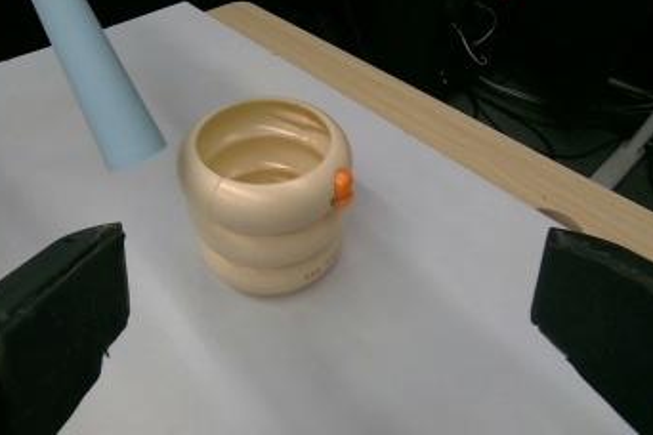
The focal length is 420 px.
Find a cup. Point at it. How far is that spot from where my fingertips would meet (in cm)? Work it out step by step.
Where the fingertips would meet: pixel (320, 230), depth ~ 11.2 cm
Cup: pixel (266, 214), depth ~ 21.9 cm
Forward = object depth - fingertip depth = 21.9 - 11.2 = 10.7 cm
Right of the fingertips ~ -2.0 cm
Down from the fingertips ~ -0.2 cm
Distance = sqrt(forward**2 + right**2 + down**2) = sqrt(10.7**2 + (-2.0)**2 + (-0.2)**2) = 10.9 cm
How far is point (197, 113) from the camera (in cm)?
41.9
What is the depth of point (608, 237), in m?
0.334
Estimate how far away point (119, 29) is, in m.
0.546
